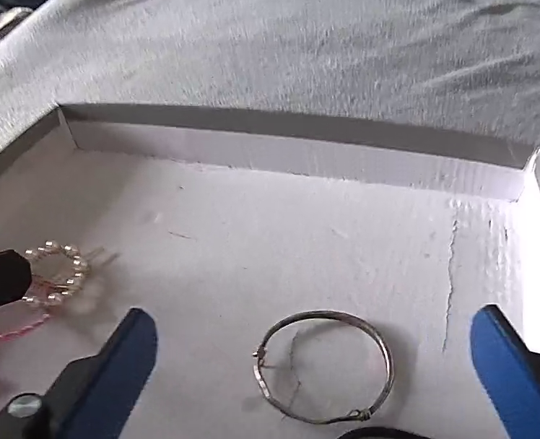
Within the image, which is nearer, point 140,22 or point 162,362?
point 162,362

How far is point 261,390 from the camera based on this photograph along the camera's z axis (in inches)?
5.95

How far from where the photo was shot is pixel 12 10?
144.2cm

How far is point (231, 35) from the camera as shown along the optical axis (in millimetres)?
413

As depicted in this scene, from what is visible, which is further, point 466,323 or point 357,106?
point 357,106

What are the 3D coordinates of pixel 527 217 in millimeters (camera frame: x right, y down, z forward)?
(113, 0, 173)

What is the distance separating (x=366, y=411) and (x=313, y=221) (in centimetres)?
9.6

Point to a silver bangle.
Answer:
(326, 367)

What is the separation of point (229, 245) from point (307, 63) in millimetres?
205

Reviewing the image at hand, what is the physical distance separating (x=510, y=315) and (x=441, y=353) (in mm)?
33

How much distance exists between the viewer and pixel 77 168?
27.2 centimetres

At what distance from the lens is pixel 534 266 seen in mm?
156

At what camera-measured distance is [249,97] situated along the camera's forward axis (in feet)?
1.037

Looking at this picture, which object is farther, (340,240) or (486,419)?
(340,240)

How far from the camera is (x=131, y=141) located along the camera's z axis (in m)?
0.264

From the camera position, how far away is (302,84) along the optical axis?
321mm

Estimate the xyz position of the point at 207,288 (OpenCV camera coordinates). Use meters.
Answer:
(-0.027, 0.030, 0.190)

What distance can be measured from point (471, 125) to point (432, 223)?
10.8cm
